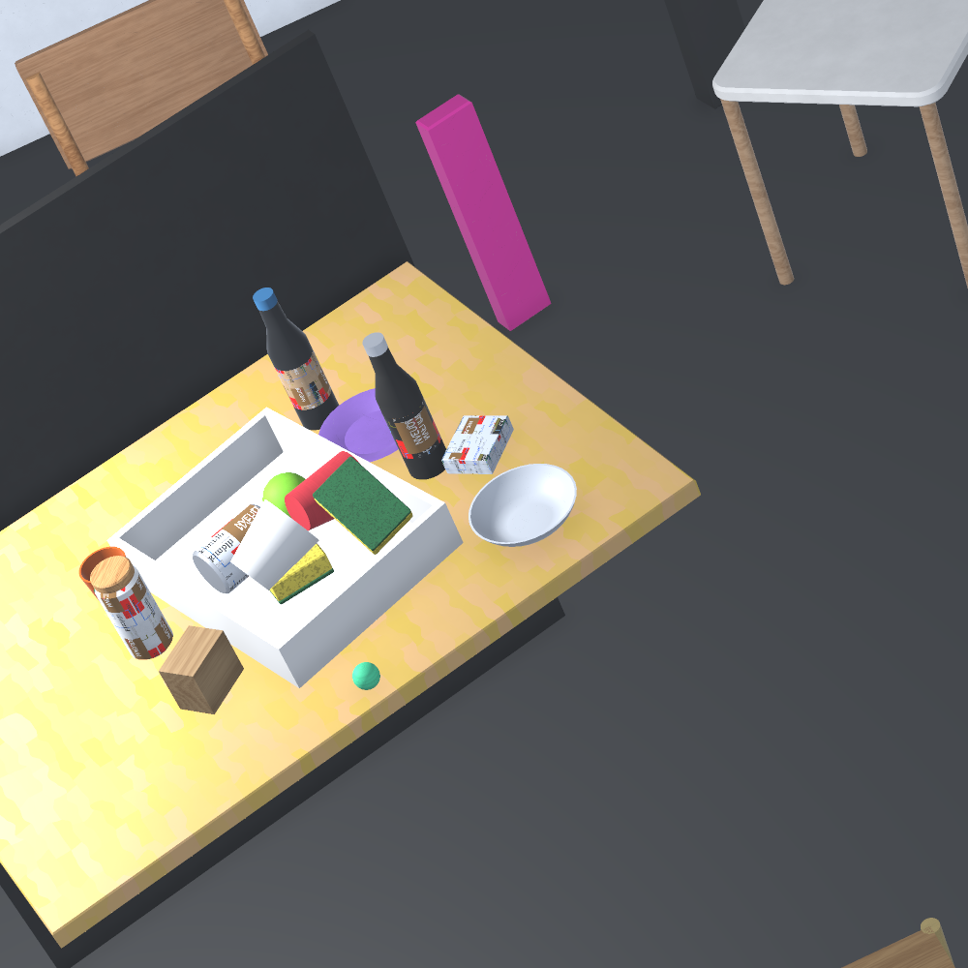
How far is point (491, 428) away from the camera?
12.396 ft

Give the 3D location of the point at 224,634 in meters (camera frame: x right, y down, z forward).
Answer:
(-0.337, 0.195, 3.579)

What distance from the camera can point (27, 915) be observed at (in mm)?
4368

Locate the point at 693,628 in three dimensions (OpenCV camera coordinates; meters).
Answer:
(0.347, 0.240, 4.573)

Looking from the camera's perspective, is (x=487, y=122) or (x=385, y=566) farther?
(x=487, y=122)

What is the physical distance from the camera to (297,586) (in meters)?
3.684

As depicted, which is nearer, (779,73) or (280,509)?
(280,509)

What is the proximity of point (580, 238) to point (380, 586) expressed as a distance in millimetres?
2000

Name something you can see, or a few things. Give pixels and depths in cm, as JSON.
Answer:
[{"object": "block", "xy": [201, 670], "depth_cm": 354.5}, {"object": "ball", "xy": [366, 676], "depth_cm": 349.4}]

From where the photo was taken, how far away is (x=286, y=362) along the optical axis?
386.3cm

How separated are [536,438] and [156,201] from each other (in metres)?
0.649

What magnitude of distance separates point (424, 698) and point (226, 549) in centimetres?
97.8

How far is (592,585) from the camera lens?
186.10 inches

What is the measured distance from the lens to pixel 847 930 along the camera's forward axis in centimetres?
401.9

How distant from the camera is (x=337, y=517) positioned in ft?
11.883

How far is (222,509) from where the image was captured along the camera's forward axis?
3878 millimetres

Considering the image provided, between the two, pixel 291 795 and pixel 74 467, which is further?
pixel 291 795

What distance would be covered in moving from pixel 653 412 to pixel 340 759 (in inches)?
35.90
